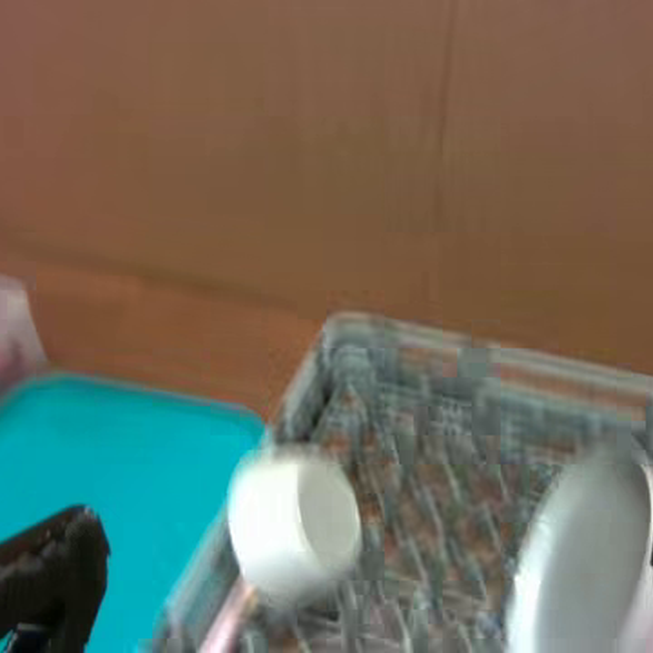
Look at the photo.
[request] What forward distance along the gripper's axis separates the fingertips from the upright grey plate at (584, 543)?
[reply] 0.254 meters
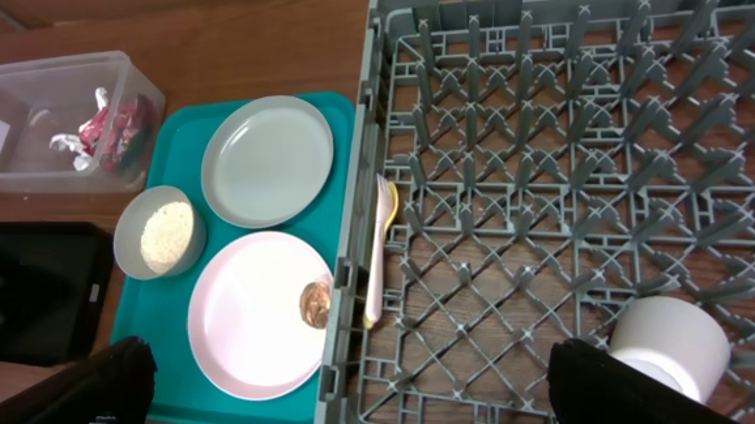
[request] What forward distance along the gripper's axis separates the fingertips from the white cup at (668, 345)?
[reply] 0.152 meters
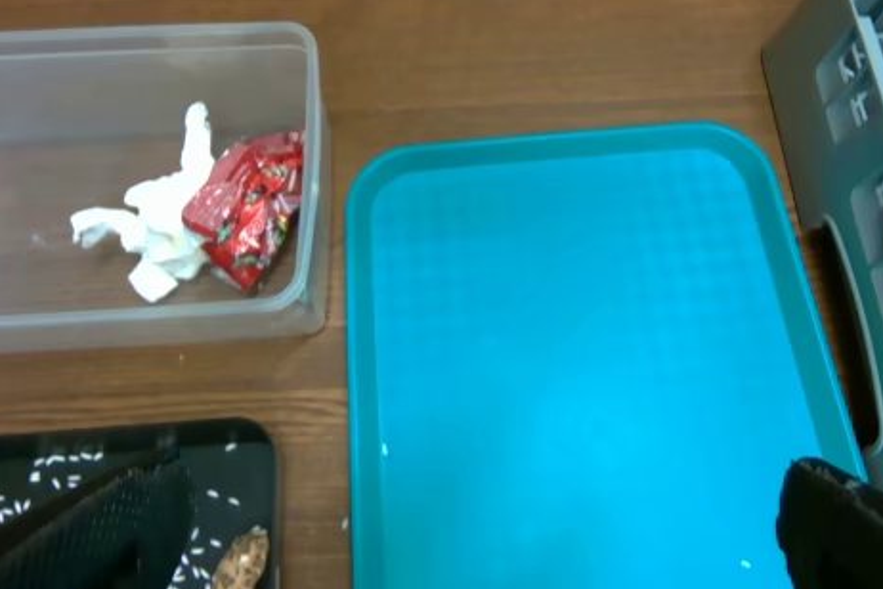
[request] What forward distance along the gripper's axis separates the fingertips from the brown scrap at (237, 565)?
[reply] 0.155 meters
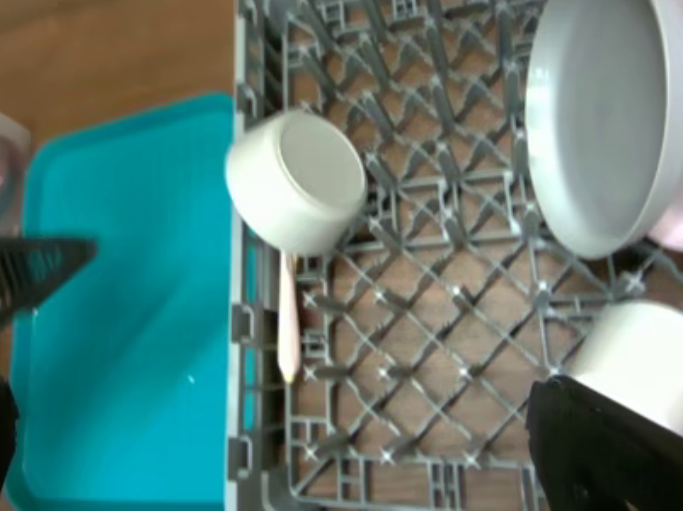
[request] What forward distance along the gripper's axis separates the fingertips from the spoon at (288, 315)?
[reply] 0.306 meters
